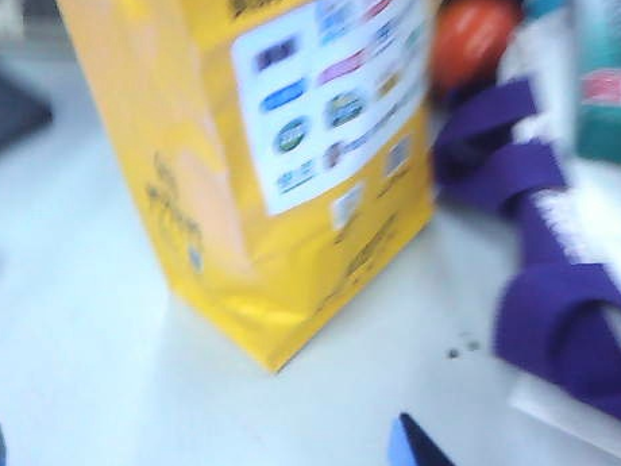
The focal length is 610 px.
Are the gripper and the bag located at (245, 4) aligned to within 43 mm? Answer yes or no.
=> yes
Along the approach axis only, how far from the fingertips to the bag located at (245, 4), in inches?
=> 5.4 in
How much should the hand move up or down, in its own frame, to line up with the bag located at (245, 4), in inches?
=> 1.1 in up
